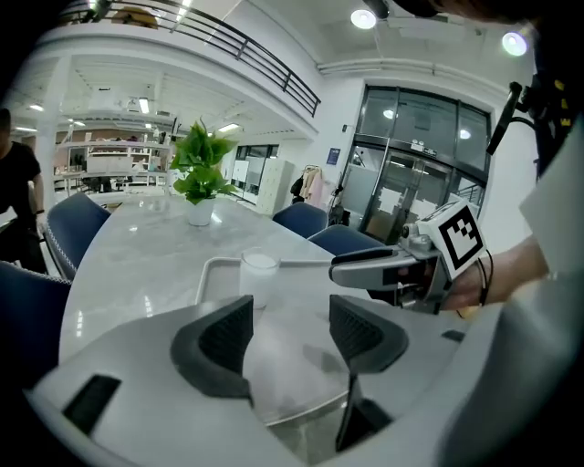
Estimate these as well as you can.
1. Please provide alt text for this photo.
A wrist-level fisheye view shows gripper jaws facing a long table in a bright, two-level indoor space.
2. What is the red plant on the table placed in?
The plant is green; it is in a white pot.
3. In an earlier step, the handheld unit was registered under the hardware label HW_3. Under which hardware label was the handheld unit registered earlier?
The handheld unit was registered under the label HW_3.
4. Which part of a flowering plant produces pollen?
The anther of the stamen.
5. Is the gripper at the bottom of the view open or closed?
It is open.
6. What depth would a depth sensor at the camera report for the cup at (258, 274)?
0.17 m.
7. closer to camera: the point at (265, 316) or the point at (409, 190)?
The point at (265, 316).
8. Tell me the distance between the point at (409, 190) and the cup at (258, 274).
3.79 m.
